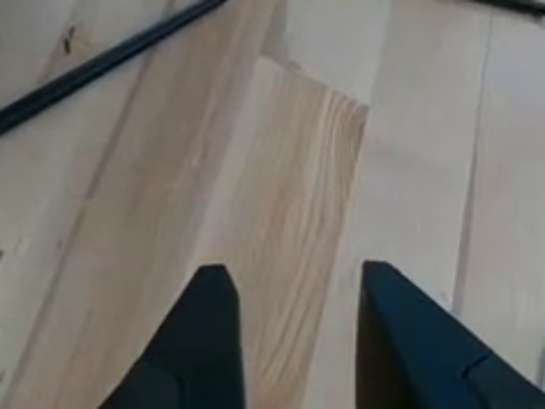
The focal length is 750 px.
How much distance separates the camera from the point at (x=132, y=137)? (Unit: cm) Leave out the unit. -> 22.4
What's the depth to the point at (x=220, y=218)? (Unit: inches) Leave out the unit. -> 8.9
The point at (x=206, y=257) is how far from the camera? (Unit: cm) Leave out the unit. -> 22.0
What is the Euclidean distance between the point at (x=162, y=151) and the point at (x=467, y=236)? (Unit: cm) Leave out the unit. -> 11.0
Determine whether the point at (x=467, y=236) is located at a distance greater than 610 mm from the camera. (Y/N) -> N
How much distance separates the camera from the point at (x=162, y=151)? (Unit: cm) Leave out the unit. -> 22.6
